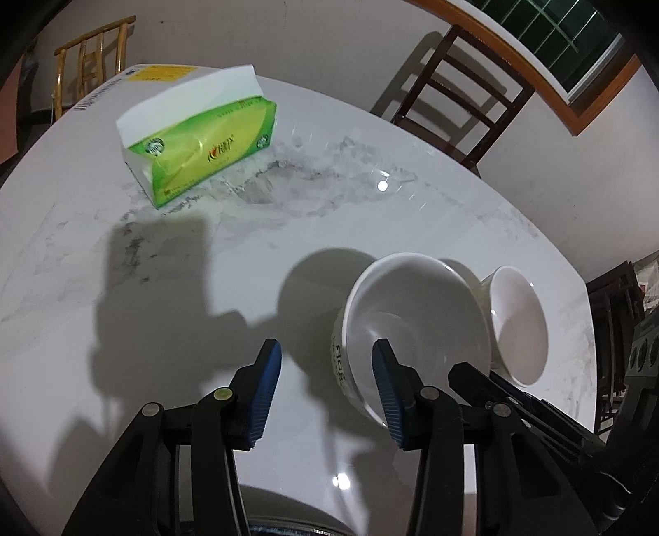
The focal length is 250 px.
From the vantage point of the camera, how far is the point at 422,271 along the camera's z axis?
0.165 m

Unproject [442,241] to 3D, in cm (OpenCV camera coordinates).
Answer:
(13.1, -4.5, 26.8)

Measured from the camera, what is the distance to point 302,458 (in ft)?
0.468

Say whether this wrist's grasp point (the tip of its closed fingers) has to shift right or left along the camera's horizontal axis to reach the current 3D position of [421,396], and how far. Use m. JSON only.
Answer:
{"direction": "right", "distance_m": 0.031}

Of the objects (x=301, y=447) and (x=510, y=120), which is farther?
(x=510, y=120)

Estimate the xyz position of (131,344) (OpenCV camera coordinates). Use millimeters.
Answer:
(-138, 45, 134)

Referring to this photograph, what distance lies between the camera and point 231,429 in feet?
0.209

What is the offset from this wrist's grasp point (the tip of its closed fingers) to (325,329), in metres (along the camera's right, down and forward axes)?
(-0.002, 0.001, 0.055)

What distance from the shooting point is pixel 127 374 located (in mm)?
125

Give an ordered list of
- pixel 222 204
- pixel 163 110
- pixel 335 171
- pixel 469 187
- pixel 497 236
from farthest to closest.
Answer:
pixel 469 187
pixel 497 236
pixel 335 171
pixel 222 204
pixel 163 110

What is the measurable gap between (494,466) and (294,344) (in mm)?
147

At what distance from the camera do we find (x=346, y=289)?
20.4cm

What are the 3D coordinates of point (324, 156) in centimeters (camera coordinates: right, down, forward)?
(-0.4, -13.9, 26.1)

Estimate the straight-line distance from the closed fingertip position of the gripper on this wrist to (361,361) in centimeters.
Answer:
6.2

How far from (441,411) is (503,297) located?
0.709 ft

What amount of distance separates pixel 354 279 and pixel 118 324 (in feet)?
0.629

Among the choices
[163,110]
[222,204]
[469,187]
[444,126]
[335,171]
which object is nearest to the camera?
[163,110]

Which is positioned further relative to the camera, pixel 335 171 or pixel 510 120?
pixel 510 120

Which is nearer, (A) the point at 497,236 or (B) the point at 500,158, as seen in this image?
(A) the point at 497,236

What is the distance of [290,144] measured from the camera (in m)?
0.253

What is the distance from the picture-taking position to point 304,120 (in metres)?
0.281

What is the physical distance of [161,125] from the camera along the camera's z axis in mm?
136

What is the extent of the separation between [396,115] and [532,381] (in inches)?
32.07

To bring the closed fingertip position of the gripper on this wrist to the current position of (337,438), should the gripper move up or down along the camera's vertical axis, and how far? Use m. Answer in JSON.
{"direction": "down", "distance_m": 0.077}

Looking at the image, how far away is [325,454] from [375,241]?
18.7 cm

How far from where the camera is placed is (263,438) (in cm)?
14.1

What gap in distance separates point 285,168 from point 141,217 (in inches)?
5.77
